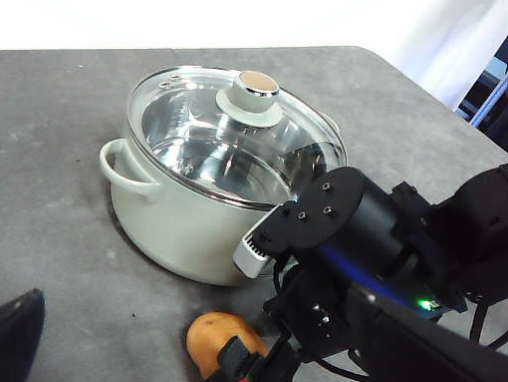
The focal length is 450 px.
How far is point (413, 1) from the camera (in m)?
1.136
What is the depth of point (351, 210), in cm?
27.3
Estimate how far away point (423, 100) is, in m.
0.985
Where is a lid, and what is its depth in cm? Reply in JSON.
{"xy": [243, 110], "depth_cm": 43.8}
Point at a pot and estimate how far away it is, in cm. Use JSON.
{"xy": [241, 132], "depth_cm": 44.0}
